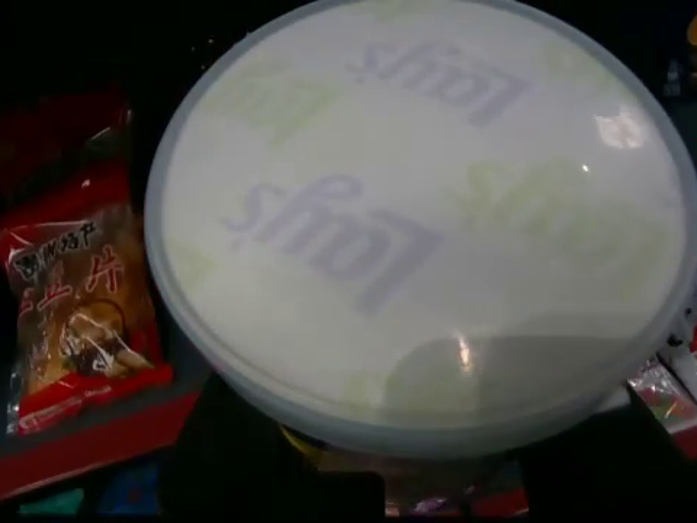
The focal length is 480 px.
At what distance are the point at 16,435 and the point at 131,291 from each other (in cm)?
18.8

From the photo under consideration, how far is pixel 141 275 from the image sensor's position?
522 mm

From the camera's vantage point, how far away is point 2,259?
1.783ft

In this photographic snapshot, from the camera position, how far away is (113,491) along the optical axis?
2.884 ft

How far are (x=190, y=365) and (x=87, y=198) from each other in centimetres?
23.1

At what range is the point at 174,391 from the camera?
453 millimetres

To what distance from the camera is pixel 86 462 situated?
468 mm

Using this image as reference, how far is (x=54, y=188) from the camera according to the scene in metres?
0.558

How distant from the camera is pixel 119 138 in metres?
0.582

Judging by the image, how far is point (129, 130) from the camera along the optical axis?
0.589 m

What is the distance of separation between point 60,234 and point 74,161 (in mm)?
103

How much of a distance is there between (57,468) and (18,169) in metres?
0.360

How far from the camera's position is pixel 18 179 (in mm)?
595

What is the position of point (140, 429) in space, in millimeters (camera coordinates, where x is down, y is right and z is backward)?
(162, -199, -454)

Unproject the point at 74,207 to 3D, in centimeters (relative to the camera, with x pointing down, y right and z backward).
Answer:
(-6.0, -30.3, -53.4)

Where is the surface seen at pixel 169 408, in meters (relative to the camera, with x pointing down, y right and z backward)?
(0.140, -0.168, -0.446)

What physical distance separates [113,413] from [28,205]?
26.7 centimetres

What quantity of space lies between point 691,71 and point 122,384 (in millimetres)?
664
